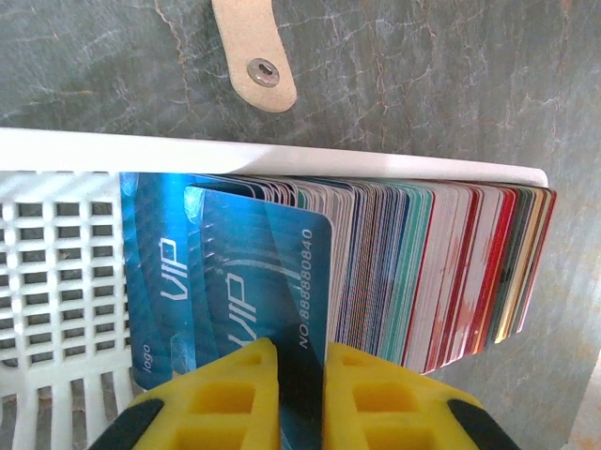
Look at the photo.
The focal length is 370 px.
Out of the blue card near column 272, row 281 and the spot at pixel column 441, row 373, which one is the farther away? The spot at pixel column 441, row 373
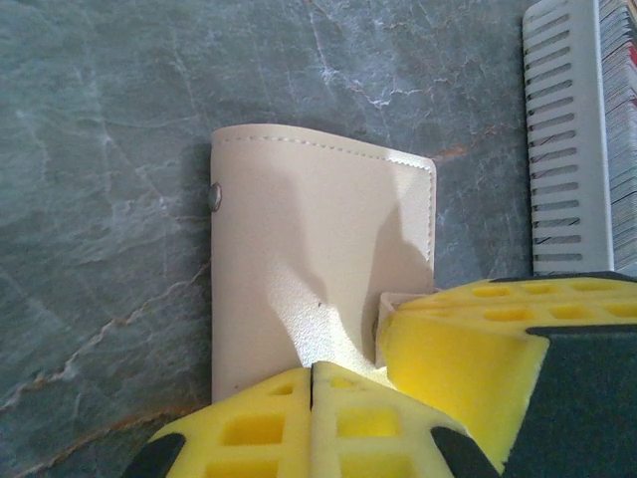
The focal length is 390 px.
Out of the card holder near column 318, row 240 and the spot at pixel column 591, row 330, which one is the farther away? The card holder near column 318, row 240
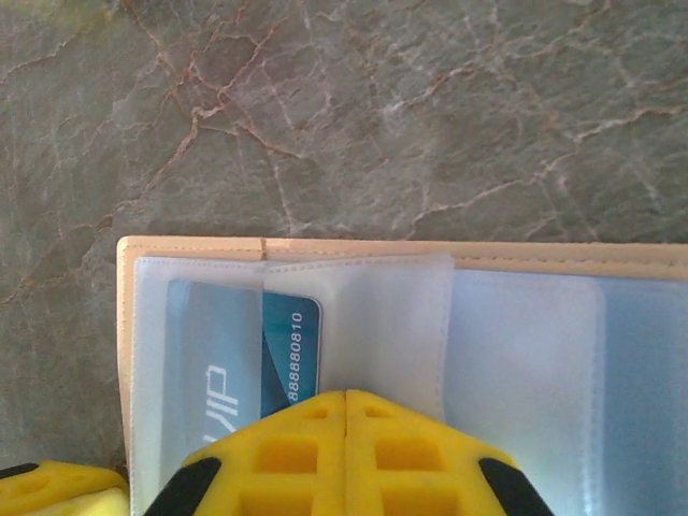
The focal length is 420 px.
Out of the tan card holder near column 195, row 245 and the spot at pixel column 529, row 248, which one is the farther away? The tan card holder near column 195, row 245
